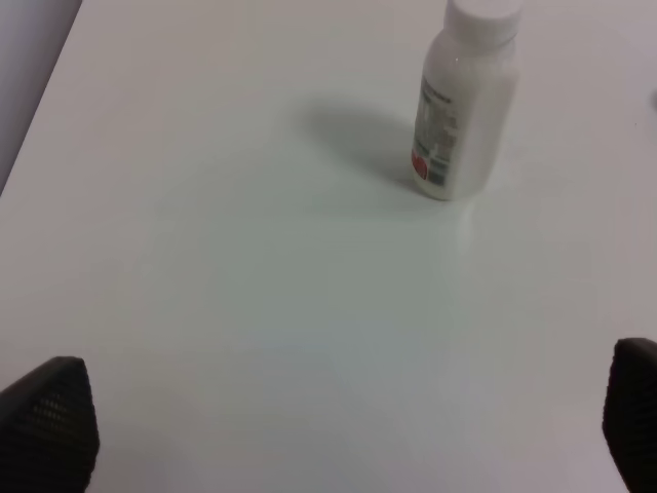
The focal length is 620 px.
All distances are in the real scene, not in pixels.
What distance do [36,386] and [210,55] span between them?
0.471 m

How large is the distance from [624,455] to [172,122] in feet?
1.444

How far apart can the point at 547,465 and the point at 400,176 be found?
21.6cm

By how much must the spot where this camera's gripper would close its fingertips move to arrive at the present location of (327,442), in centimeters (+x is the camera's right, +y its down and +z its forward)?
(-0.6, 8.3, 23.9)

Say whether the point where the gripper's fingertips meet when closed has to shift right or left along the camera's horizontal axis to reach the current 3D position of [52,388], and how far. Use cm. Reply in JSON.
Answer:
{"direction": "left", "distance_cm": 5.0}

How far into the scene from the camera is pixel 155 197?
1.494 ft

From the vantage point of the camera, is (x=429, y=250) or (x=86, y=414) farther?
(x=429, y=250)

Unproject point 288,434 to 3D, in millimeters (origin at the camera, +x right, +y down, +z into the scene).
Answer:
(-25, 108, 362)

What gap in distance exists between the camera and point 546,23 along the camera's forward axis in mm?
541

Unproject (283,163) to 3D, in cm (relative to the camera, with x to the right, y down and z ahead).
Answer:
(-3.6, -6.3, 46.8)

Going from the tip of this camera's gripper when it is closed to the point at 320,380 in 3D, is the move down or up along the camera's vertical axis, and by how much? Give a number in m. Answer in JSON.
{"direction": "down", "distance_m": 0.052}

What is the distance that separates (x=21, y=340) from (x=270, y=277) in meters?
0.161

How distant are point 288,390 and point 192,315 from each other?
0.082 meters

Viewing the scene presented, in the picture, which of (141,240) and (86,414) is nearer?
(86,414)

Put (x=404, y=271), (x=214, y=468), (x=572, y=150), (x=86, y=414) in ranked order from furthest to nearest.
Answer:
1. (x=572, y=150)
2. (x=404, y=271)
3. (x=214, y=468)
4. (x=86, y=414)

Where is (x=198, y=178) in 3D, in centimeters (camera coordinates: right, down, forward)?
(-9.8, -5.2, 46.4)

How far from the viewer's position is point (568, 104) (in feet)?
1.608

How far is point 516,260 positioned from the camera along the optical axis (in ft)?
1.373

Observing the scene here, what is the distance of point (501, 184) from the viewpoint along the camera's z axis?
17.80 inches

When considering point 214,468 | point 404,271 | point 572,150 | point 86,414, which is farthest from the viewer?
point 572,150

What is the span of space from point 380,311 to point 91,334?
0.603ft

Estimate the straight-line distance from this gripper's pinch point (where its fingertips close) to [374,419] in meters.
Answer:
0.256

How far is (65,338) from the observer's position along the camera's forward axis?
399 millimetres

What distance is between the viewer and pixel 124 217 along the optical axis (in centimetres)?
44.7

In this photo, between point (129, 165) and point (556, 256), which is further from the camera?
point (129, 165)

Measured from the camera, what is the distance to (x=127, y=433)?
1.200 ft

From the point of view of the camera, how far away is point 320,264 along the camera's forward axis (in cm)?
42.2
